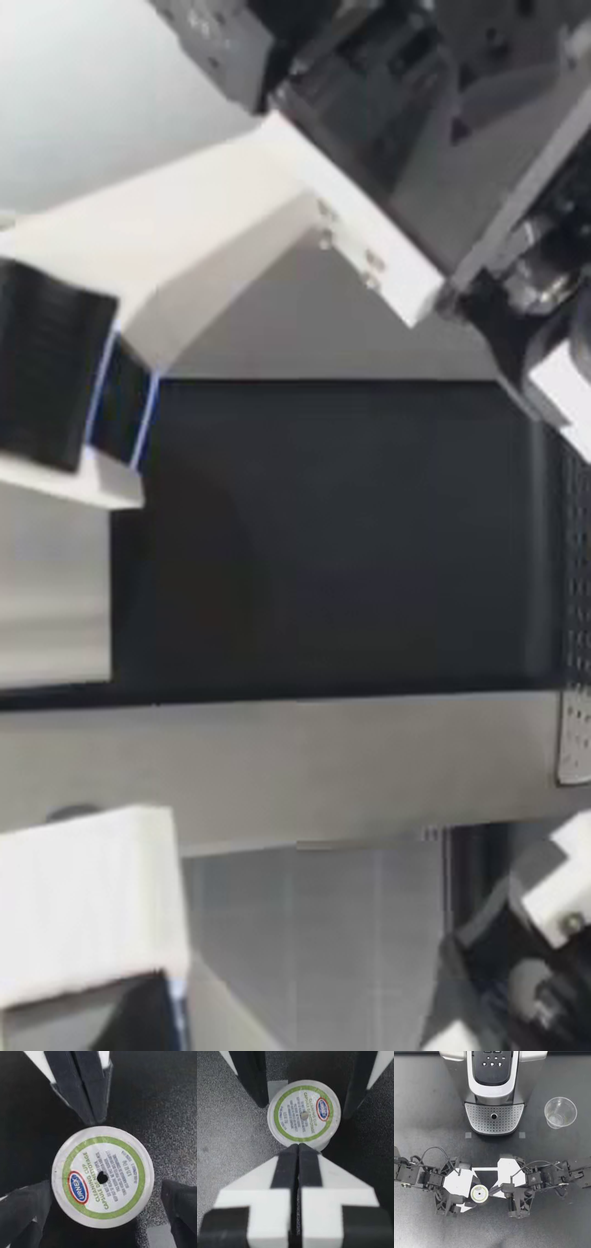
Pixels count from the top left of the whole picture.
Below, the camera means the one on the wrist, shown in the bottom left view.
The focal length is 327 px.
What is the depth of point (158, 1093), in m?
0.199
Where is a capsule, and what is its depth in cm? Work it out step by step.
Position in the image: (103, 1176)
Endpoints: (102, 1126), (102, 1228)
Apparent span = 1228 - 1126 = 102 px
Actual span ~ 4.9 cm
Depth = focal length * actual span / apparent span = 327 * 4.9 / 102 = 15.7 cm
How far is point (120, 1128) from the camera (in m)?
0.196
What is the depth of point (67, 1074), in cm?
13.7
